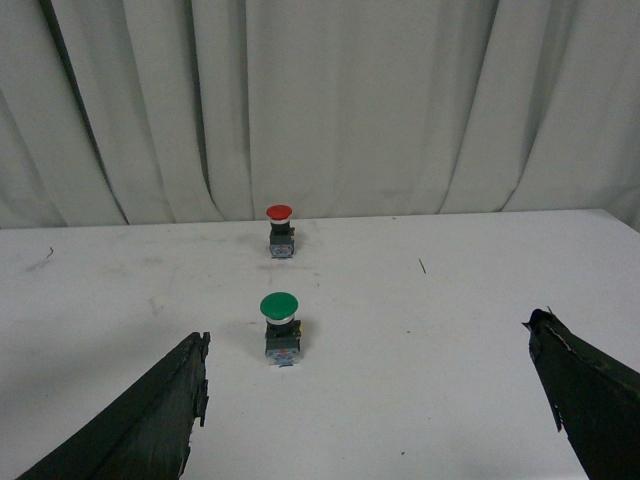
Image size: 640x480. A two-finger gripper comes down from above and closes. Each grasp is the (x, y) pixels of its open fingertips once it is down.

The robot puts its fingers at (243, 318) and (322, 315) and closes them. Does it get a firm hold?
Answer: Yes

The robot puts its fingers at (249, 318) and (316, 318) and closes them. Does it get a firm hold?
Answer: Yes

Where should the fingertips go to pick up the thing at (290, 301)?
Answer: [[253, 325], [310, 327]]

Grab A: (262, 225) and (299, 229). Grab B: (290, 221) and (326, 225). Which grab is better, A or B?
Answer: A

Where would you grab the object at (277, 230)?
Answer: [[256, 225], [304, 232]]

